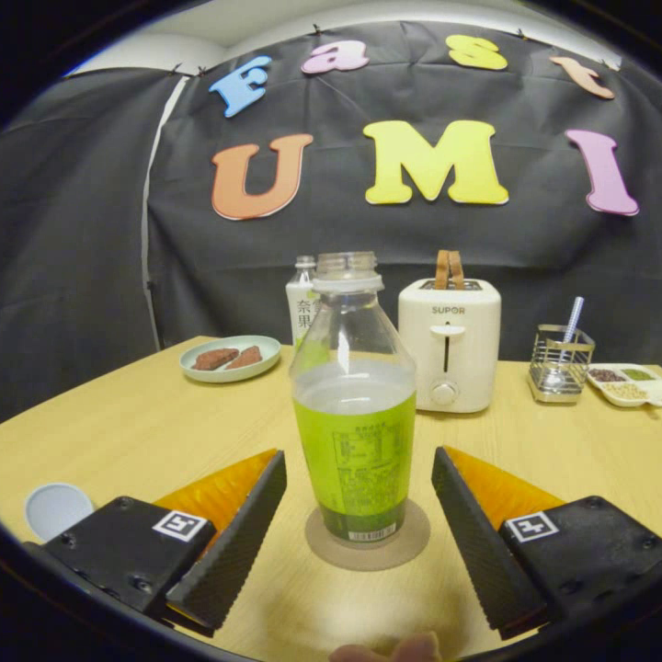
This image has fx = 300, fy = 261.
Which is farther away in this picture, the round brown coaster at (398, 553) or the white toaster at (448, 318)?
The white toaster.

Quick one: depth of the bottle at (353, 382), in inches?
5.2 in.

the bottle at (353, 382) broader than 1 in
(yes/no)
Yes.

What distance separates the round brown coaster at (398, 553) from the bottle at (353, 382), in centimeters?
17.0 cm.

